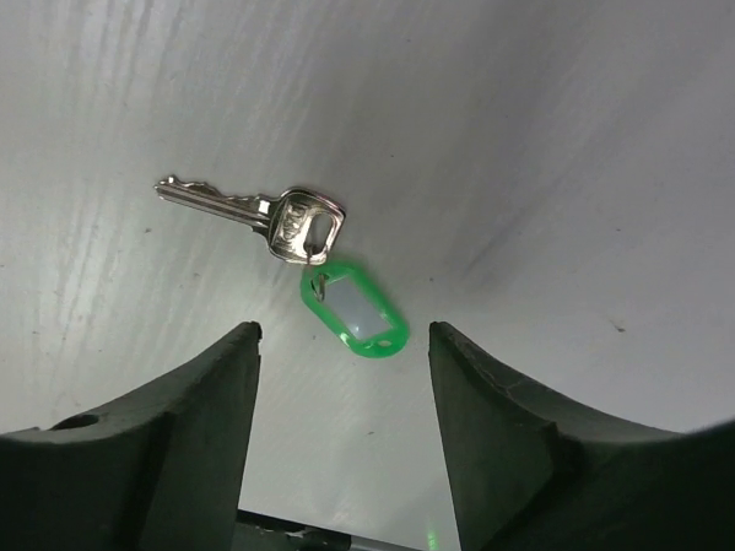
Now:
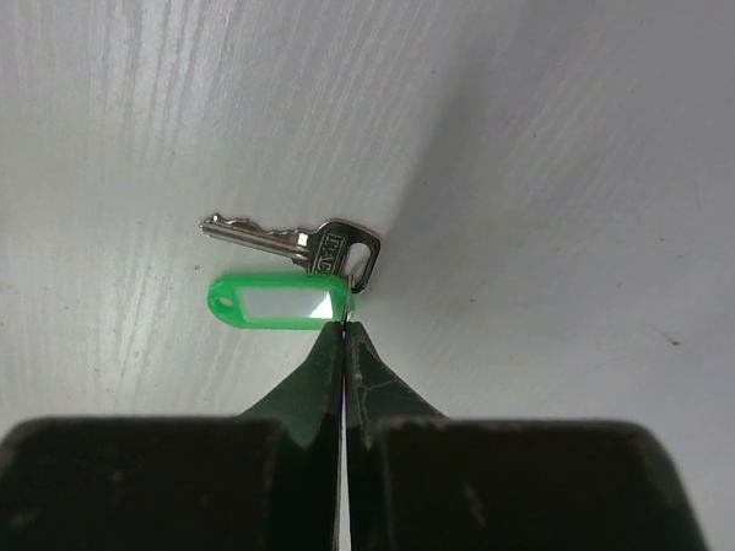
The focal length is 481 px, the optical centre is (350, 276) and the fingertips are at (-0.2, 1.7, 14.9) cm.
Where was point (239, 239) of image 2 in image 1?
[197, 204]
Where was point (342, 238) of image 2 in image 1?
[306, 208]
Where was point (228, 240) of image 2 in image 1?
[184, 203]
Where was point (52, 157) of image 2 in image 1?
out of view
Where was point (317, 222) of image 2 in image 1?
[279, 189]
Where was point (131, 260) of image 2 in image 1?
[76, 219]
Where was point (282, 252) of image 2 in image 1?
[242, 219]
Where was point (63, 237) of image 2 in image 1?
out of view
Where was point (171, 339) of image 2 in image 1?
[118, 304]
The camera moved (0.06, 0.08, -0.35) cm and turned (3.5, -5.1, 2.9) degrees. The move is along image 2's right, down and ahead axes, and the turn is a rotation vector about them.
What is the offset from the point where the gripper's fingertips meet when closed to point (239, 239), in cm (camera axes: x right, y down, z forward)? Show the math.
Same point in image 1: (197, 204)
Lens distortion: small
Corrected for the turn = (197, 204) rotated by (-3.5, 5.1, -2.9) degrees = (241, 242)
Disparity in y = 242 − 239 = 3 px, too small to triangulate
Depth by eye ≈ 14.4 cm
Right of the camera = (x − centre x) × depth ÷ focal length = (239 − 350) × 14.4 ÷ 481 = -3.3 cm
Down from the camera = (y − centre y) × depth ÷ focal length = (239 − 276) × 14.4 ÷ 481 = -1.1 cm
From the fingertips = (right, down, depth) − fingertips = (-3.3, -1.1, 14.4) − (-0.2, 1.7, 14.9) = (-3.1, -2.8, -0.5) cm
Would the fingertips close on that exact spot? no
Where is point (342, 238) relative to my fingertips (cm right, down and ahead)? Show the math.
Same point in image 1: (306, 208)
Lens distortion: small
Corrected for the turn = (306, 208) rotated by (-3.5, 5.1, -2.9) degrees = (346, 239)
Disparity in x = 346 − 342 = 4 px, too small to triangulate
Depth by eye ≈ 14.1 cm
Right of the camera = (x − centre x) × depth ÷ focal length = (342 − 350) × 14.1 ÷ 481 = -0.2 cm
Down from the camera = (y − centre y) × depth ÷ focal length = (238 − 276) × 14.1 ÷ 481 = -1.1 cm
From the fingertips = (right, down, depth) − fingertips = (-0.2, -1.1, 14.1) − (-0.2, 1.7, 14.9) = (0.0, -2.8, -0.8) cm
Would the fingertips close on that exact spot? no
